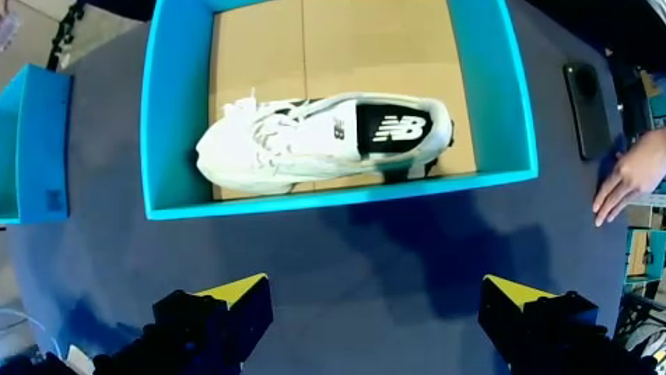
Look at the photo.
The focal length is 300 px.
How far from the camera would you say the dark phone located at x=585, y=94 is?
0.380 m
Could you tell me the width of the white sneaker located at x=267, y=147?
0.078 m
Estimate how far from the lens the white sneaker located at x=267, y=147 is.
0.275 m
